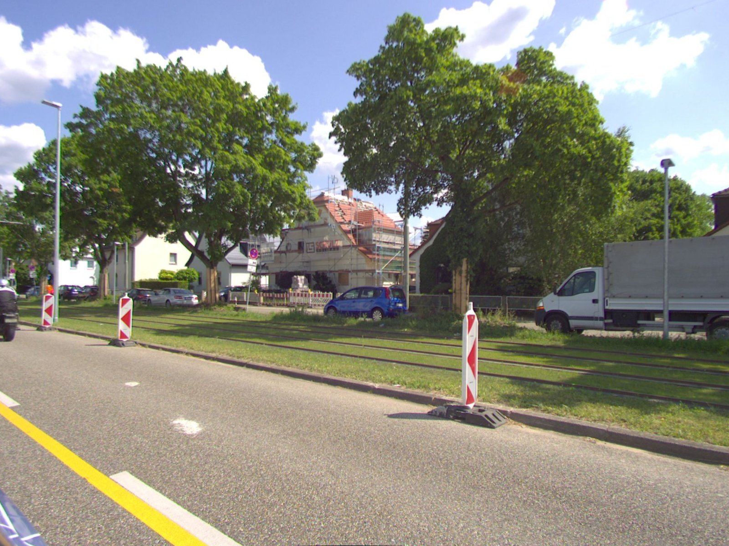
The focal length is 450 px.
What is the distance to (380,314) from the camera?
1888cm

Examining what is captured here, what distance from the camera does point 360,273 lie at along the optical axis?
119 ft

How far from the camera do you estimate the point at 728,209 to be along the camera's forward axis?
2396 cm

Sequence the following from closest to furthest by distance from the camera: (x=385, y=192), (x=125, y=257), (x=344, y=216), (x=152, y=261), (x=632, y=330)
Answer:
1. (x=632, y=330)
2. (x=385, y=192)
3. (x=344, y=216)
4. (x=125, y=257)
5. (x=152, y=261)

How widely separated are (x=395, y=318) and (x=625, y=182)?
8.73m

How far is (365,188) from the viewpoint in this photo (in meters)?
18.4

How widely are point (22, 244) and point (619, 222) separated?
56.5 meters

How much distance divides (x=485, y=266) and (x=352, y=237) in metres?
15.4

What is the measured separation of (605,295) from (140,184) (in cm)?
2278

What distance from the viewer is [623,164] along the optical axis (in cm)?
1353

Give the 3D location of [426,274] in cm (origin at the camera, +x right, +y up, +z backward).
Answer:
(452, -6, -3323)

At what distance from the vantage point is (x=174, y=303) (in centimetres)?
2978

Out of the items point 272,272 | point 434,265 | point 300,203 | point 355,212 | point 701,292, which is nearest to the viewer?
point 701,292

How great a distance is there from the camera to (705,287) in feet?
39.2

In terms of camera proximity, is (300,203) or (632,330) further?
(300,203)

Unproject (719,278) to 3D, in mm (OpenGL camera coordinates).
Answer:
(9018, -133, -11774)

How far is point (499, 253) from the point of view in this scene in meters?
24.0

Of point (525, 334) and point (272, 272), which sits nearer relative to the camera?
point (525, 334)

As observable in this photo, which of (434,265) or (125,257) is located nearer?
(434,265)

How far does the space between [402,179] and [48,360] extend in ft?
47.0

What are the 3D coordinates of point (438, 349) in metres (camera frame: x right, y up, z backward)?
(1.76, -1.80, -11.00)

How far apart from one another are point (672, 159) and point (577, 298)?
4.42 metres

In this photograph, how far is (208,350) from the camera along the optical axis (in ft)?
32.5
